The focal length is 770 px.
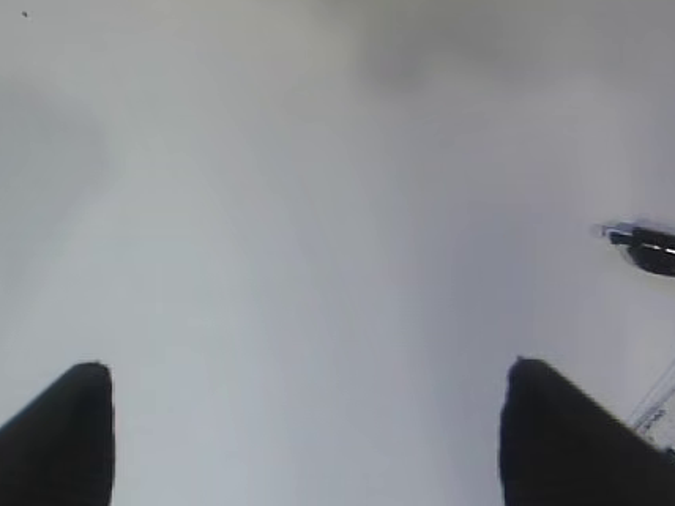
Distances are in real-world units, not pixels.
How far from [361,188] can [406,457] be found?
0.11 metres

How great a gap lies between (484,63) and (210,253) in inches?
5.24

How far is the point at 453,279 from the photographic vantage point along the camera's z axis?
1.029ft

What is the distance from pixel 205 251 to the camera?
12.13 inches

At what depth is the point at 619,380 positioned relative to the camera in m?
0.32

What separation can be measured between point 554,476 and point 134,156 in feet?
0.79

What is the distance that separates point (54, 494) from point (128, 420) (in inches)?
8.79

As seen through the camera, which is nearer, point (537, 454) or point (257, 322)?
point (537, 454)

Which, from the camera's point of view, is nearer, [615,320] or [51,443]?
[51,443]

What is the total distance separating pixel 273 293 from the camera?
310 mm

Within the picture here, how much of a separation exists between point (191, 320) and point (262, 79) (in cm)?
10.1

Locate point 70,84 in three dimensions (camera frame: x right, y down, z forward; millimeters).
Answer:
(-107, -67, 302)

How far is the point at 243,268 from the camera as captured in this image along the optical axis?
309mm

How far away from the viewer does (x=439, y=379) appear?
12.40 inches

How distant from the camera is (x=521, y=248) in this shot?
1.032 feet

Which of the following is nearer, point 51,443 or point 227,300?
point 51,443

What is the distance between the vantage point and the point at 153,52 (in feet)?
1.00

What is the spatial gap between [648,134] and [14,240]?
255 mm

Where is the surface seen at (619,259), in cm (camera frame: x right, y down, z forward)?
(11.1, 0.2, 31.7)

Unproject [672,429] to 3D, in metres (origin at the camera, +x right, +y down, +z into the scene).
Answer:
(0.131, 0.069, 0.321)

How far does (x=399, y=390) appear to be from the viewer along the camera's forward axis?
314mm
